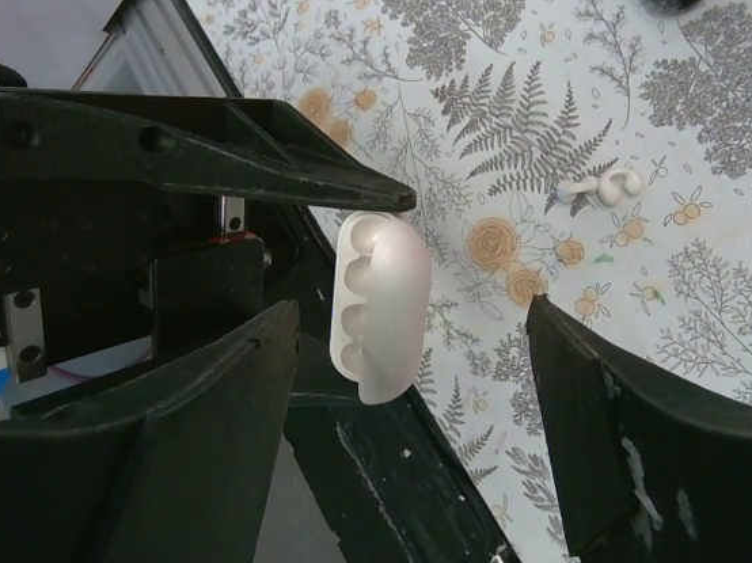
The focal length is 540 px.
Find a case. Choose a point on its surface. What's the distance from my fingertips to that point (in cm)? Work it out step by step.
Where the fingertips would meet: at (413, 312), depth ≈ 14.9 cm
Case: at (382, 305), depth ≈ 17.4 cm
Forward = object depth − fingertip depth = 17.4 − 14.9 = 2.5 cm
Right of the fingertips ≈ -1.1 cm
Down from the fingertips ≈ 0.1 cm
Total distance = √(forward² + right² + down²) = √(2.5² + (-1.1)² + 0.1²) = 2.7 cm
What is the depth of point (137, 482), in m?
0.064
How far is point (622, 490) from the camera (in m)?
0.081
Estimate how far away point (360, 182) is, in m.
0.173
